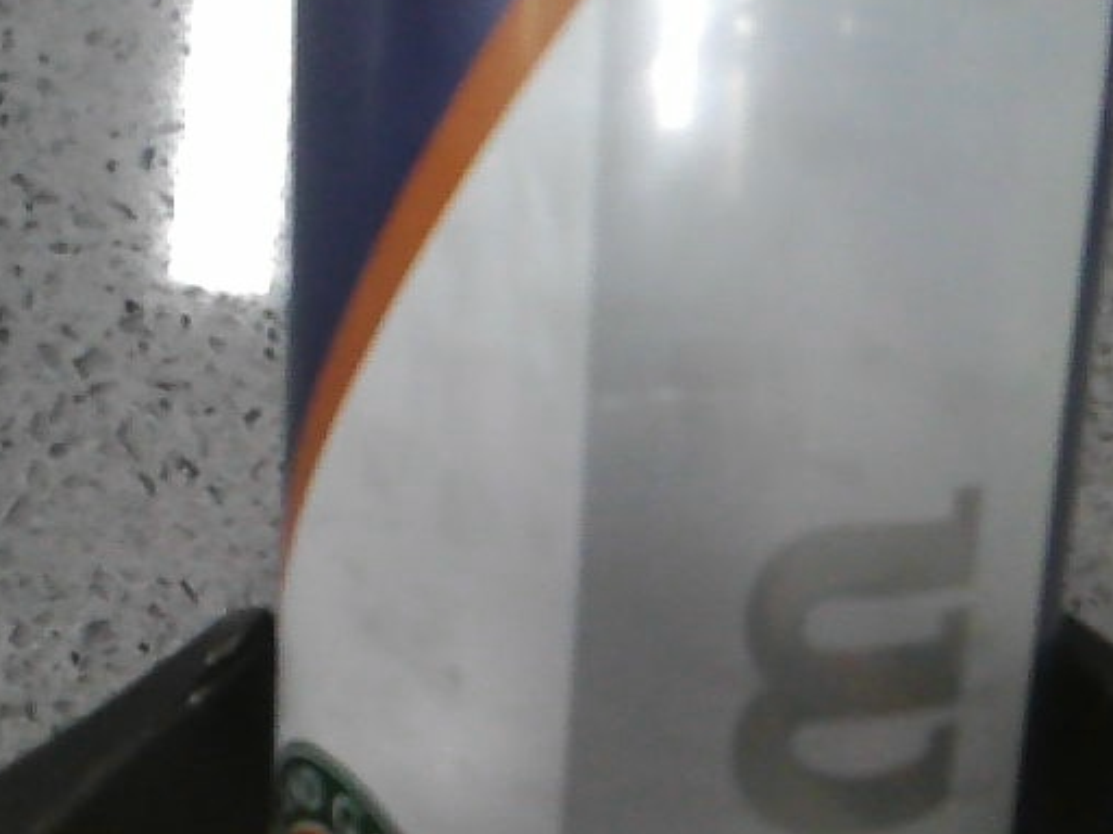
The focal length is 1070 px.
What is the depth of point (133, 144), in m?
0.129
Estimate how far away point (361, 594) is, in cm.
8.0
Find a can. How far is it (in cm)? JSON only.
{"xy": [692, 194], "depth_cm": 7.1}
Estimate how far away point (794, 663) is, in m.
0.078
